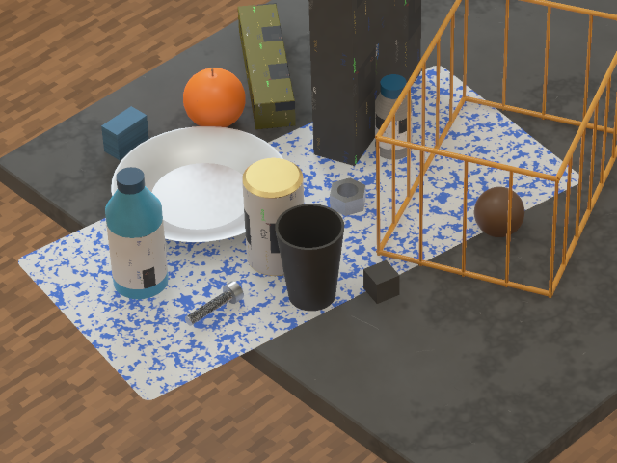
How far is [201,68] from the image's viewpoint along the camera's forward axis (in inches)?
109.72

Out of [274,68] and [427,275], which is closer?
[427,275]

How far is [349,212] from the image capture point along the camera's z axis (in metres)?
2.571

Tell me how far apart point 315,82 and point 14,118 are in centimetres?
140.4

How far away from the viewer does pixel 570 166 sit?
2.397 meters

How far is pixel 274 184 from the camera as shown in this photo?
7.967ft

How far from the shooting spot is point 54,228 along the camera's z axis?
3.669 meters

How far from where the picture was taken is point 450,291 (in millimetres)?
2474

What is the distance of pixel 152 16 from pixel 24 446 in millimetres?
1066

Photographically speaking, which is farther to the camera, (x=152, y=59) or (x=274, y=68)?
(x=152, y=59)

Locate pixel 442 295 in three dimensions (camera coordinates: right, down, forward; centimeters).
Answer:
(14.7, 7.0, 247.0)

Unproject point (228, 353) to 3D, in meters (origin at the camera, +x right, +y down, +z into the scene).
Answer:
(-0.085, 0.130, 2.411)

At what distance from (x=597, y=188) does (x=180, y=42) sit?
158.1 centimetres

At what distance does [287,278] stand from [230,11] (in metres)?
1.733

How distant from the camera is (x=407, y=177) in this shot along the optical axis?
100.97 inches

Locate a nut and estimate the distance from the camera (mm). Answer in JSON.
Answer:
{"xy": [347, 197], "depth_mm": 2566}

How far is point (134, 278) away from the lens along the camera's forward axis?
96.73 inches

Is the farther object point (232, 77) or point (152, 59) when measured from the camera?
point (152, 59)
